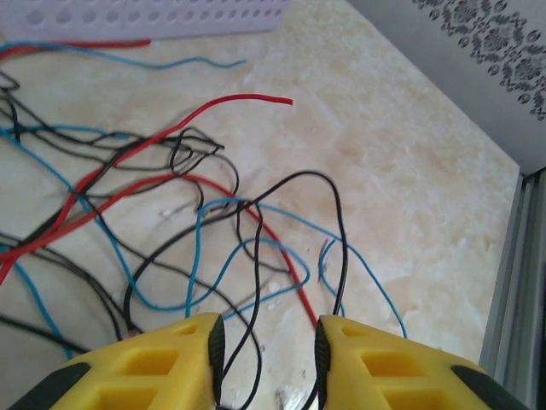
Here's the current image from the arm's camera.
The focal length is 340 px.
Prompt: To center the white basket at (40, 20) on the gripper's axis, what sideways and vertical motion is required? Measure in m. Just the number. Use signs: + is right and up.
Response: [-0.131, 0.084]

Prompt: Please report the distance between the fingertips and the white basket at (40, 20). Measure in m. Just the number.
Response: 0.213

